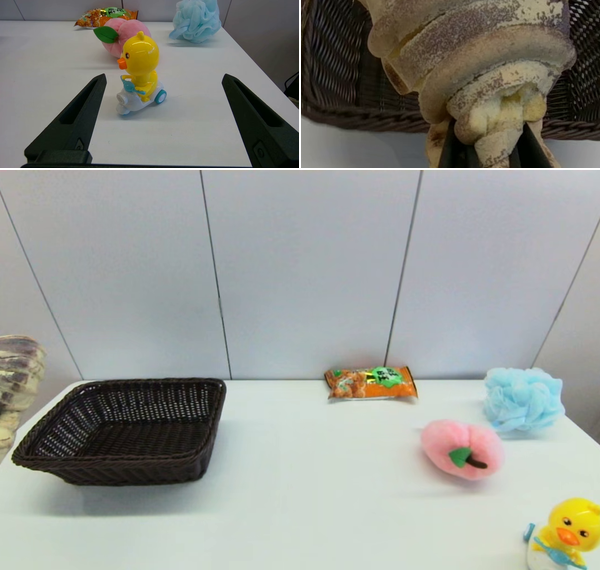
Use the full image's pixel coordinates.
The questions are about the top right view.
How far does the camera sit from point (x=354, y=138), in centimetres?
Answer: Maybe 37.5 cm.
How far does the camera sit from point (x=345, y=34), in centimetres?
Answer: Maybe 38.2 cm.
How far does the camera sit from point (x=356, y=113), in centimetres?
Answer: Maybe 28.1 cm.
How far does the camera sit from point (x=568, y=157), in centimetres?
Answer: Maybe 38.4 cm.
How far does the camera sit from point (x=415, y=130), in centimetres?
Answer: Maybe 28.3 cm.
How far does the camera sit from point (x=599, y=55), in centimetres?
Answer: Maybe 37.4 cm.
